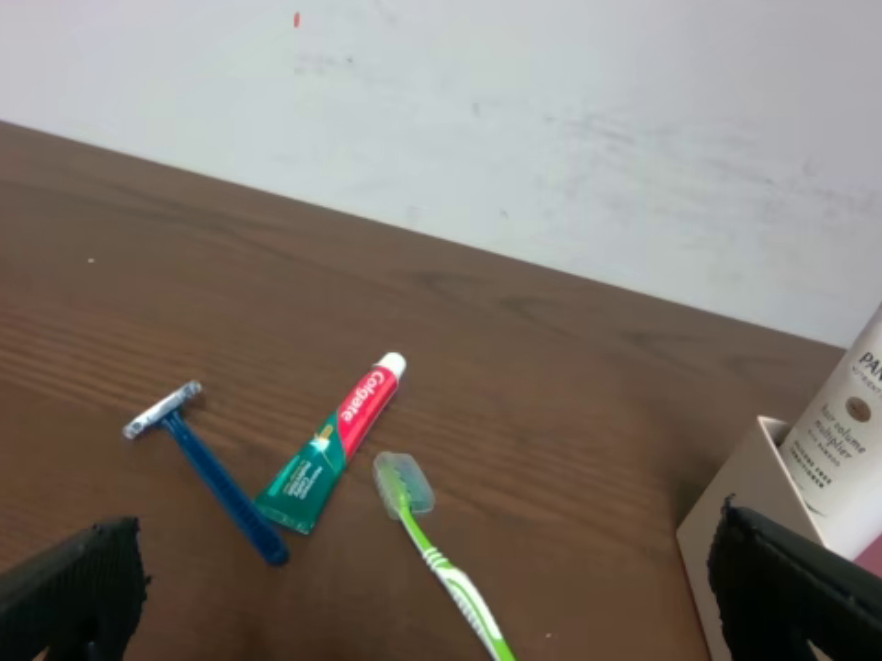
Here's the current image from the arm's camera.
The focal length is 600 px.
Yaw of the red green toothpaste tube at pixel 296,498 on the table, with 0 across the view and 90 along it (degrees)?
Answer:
66°
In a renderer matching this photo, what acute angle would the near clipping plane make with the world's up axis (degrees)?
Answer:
31°
